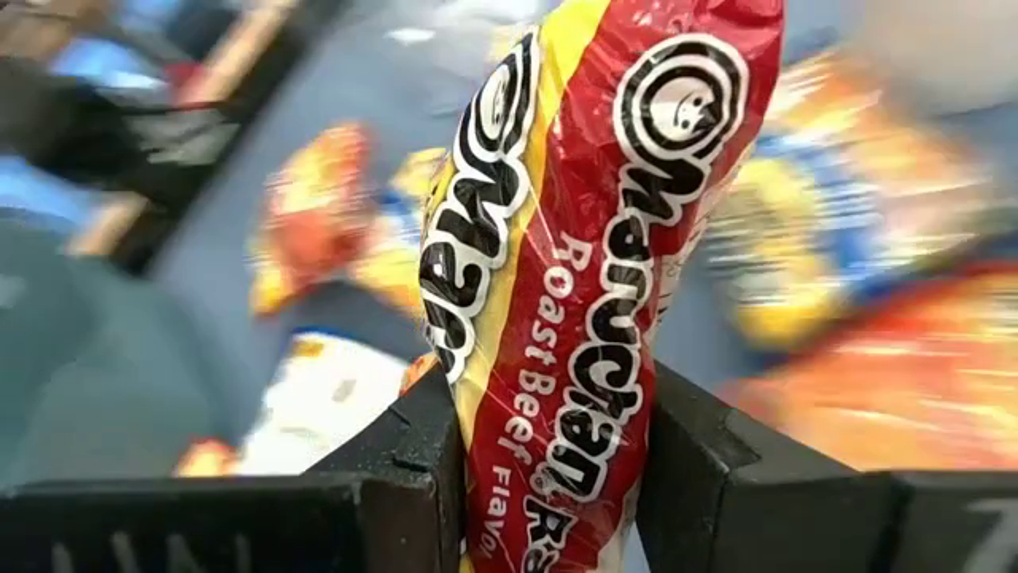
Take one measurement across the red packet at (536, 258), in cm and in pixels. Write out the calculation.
Actual span ≈ 3.7 cm
Endpoints: (421, 221), (665, 299)
Span in the image = sqrt((665 - 421)^2 + (299 - 221)^2) = 256 px
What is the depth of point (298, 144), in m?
0.470
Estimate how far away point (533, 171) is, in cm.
6.6
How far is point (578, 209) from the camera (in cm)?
6.5
